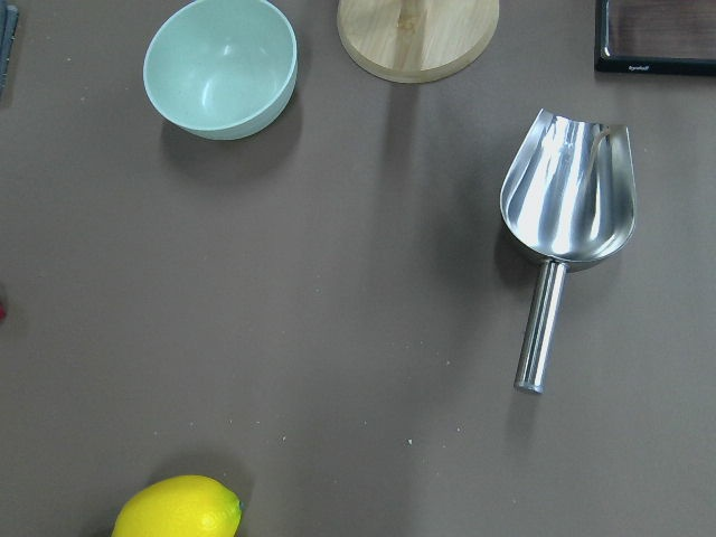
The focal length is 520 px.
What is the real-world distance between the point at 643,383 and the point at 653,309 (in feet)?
0.187

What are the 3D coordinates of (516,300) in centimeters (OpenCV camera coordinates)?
(12.4, 2.7, 40.9)

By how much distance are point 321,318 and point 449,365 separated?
4.29 inches

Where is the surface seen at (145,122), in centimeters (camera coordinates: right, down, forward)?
(-20.5, -13.9, 49.7)

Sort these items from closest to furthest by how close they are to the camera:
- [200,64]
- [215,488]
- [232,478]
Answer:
[215,488] → [232,478] → [200,64]

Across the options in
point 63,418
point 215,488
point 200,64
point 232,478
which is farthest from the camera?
point 200,64

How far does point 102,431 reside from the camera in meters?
0.423

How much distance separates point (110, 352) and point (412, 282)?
0.263 m

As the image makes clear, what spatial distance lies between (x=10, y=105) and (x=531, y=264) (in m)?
0.529

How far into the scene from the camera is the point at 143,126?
19.50 inches

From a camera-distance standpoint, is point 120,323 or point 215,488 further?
point 120,323

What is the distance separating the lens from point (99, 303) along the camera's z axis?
453 mm

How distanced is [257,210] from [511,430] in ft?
0.903

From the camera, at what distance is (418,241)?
43.2 cm

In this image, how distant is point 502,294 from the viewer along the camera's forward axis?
412 millimetres

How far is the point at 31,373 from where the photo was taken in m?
0.444

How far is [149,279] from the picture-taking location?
0.453 metres

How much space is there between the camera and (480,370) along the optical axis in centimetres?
39.9

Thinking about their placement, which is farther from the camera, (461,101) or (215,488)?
(461,101)

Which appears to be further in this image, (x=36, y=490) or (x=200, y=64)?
(x=200, y=64)

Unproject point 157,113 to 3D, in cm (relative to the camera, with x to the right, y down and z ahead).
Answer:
(-19.5, -14.8, 49.9)

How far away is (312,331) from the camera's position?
42.3 cm

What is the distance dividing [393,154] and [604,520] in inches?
12.80
